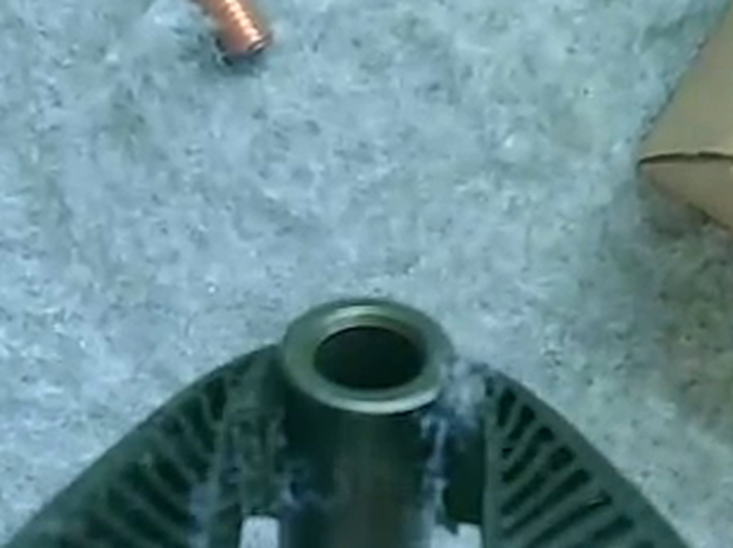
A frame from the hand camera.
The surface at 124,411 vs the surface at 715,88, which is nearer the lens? the surface at 715,88
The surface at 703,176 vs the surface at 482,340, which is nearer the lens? the surface at 703,176
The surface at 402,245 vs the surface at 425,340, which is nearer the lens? the surface at 425,340
